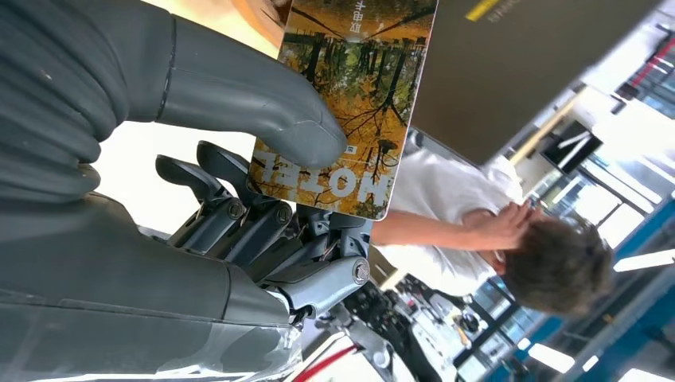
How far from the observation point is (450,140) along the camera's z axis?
0.33 m

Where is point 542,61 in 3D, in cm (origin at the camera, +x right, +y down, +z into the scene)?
(20.3, -13.2, 33.4)

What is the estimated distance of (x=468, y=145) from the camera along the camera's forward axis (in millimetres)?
319

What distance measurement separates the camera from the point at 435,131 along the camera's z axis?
1.099ft

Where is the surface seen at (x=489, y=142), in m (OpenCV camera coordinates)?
(0.142, -0.049, 0.316)

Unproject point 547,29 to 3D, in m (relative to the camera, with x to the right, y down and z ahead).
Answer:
(0.213, -0.168, 0.343)

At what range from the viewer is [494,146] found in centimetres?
31.2

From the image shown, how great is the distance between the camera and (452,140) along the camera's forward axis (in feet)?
1.07

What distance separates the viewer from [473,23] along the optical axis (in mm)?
371

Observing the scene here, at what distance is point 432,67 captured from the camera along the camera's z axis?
366 mm

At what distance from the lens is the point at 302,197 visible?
0.13 m

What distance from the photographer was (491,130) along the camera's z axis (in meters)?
0.32
